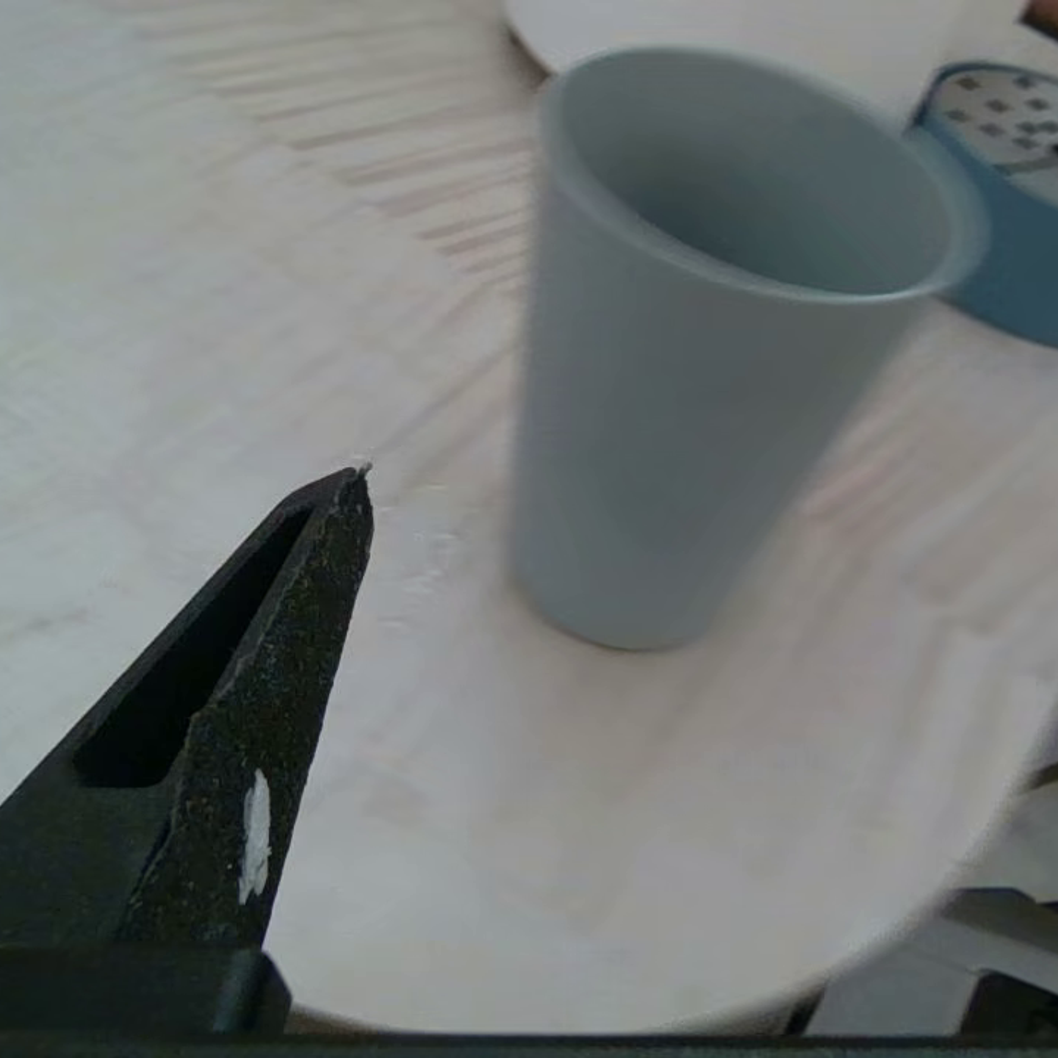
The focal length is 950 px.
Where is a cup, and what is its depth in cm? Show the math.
Location: (757, 232)
Edge pixels: (510, 516), (823, 88)
Size in pixels = √((823 − 510)² + (516 − 88)²) = 530 px
True size ≈ 11.3 cm
Depth = focal length × true size / size in pixels = 950 × 11.3 / 530 = 20.3 cm
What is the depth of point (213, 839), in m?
0.080
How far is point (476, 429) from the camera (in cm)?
26.9
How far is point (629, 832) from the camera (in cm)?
20.0
